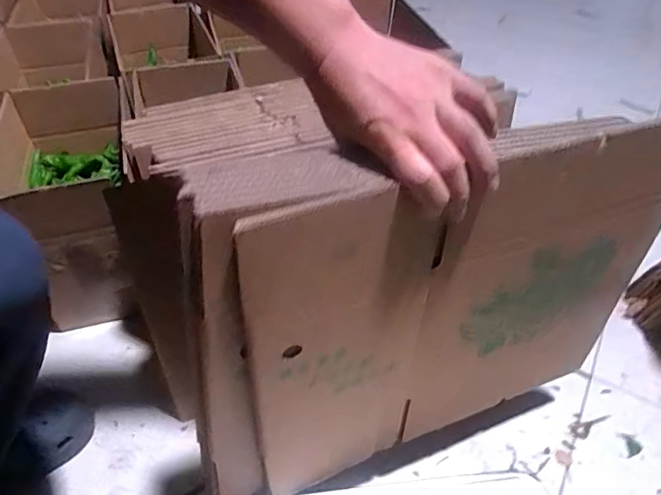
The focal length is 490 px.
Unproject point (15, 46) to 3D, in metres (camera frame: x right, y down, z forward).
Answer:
(-0.632, -0.403, 0.962)

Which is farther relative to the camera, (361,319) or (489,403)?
(489,403)

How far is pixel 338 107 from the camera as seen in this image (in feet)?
1.17

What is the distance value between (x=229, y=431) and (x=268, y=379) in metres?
0.07

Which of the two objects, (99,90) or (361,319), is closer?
(361,319)

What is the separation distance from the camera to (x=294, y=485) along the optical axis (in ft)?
1.66

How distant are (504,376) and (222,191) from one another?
41.8 cm

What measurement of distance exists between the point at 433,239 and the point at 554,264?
0.17 m

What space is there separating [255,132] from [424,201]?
0.909ft

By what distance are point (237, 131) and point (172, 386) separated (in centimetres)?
32.4

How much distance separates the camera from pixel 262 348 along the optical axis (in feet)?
1.19

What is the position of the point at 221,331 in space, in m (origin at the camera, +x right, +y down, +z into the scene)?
(-0.078, 0.060, 0.341)

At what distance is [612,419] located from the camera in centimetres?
69.6

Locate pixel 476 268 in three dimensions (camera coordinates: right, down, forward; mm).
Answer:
(124, 19, 425)

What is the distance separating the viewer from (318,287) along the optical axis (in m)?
0.35

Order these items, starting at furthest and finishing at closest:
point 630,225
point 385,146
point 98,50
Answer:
point 98,50 > point 630,225 > point 385,146

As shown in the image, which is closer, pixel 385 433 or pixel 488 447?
pixel 385 433

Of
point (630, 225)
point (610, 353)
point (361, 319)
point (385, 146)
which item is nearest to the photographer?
point (385, 146)

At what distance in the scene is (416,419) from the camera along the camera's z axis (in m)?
0.54

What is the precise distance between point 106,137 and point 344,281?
2.178 feet

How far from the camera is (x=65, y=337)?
2.392 ft

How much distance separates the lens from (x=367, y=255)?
35.3cm

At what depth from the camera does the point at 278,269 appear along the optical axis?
324 mm
